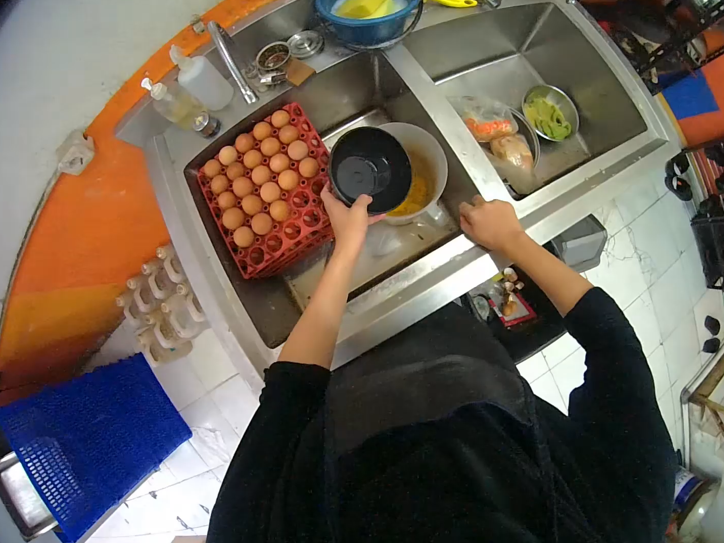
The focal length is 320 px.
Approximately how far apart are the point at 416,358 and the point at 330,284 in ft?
0.536

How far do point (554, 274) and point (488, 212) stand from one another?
0.485 feet

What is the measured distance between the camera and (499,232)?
46.1cm

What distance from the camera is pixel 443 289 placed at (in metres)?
0.530

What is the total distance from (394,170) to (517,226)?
0.750 feet

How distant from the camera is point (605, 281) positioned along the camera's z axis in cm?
127.8

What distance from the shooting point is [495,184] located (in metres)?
0.531

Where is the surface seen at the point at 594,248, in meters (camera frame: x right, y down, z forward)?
(1.053, -0.124, 1.154)

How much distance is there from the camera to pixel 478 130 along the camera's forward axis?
0.668m

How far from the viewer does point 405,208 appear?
32.27 inches

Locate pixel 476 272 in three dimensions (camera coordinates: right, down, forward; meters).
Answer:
(0.199, 0.001, 0.524)

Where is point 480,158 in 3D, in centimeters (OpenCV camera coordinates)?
(21.5, -21.6, 53.2)

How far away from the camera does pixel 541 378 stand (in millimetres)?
1290

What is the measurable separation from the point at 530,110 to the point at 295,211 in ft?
2.455

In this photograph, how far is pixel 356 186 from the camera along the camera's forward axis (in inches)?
21.09

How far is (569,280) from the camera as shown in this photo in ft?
1.226
